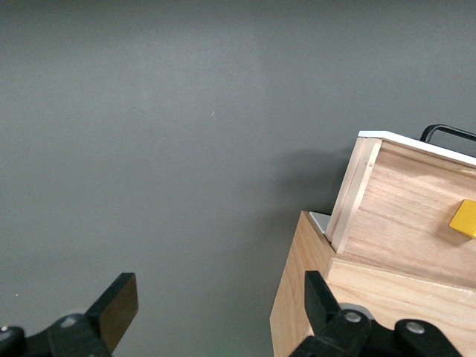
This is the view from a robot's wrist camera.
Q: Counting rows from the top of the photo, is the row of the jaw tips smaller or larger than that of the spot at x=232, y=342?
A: smaller
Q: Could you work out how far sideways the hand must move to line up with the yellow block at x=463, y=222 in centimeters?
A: 34.7 cm to the right
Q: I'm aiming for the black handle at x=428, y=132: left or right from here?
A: right
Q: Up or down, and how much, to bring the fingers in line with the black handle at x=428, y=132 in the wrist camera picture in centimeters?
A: 11.1 cm up
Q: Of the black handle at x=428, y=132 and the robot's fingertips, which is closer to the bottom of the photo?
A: the robot's fingertips
